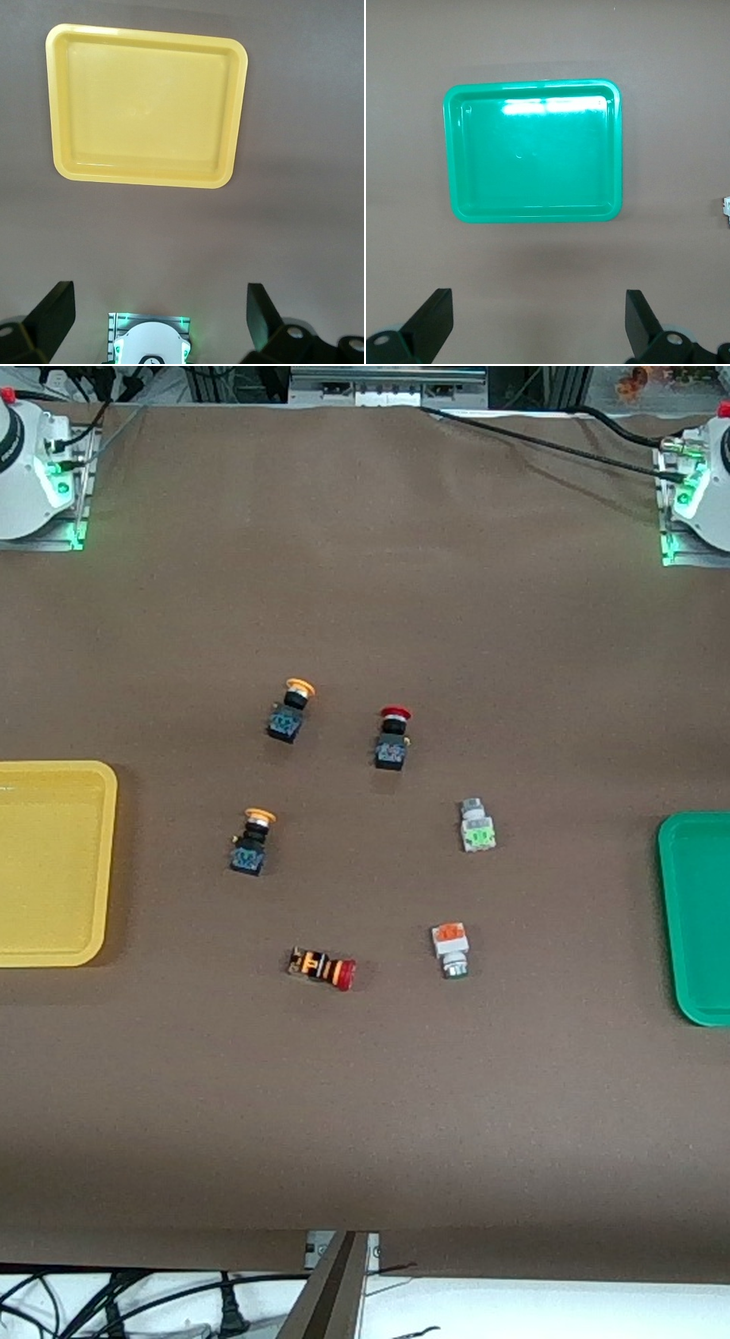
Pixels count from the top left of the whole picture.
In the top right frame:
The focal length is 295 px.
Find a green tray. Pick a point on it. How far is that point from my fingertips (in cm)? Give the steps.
Where the fingertips would meet: pixel (540, 296), depth ≈ 16.4 cm
Green tray: pixel (534, 151), depth ≈ 57.6 cm
Forward = object depth - fingertip depth = 57.6 - 16.4 = 41.2 cm
Right of the fingertips ≈ -3.8 cm
Down from the fingertips ≈ -12.9 cm
Distance = √(forward² + right² + down²) = √(41.2² + (-3.8)² + (-12.9)²) = 43.3 cm
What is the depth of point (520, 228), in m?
0.601
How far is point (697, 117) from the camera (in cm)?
55.1
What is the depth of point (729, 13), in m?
0.522
